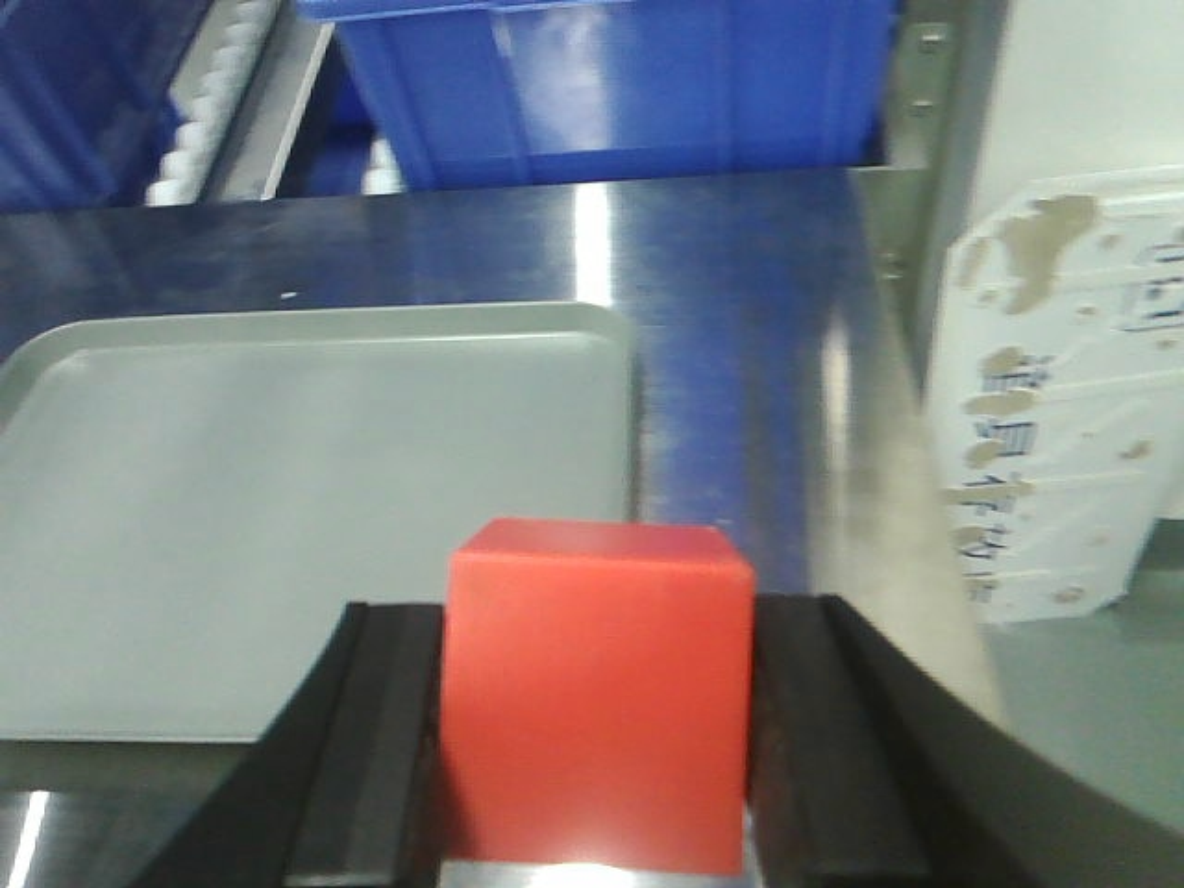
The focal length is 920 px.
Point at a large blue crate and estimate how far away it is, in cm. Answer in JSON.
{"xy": [487, 91], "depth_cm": 56.2}
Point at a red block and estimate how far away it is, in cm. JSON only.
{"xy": [598, 639], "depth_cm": 9.7}
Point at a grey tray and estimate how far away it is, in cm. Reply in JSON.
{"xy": [219, 476], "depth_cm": 44.5}
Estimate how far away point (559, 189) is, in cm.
59.3
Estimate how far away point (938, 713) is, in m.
0.085
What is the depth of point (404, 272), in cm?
54.7
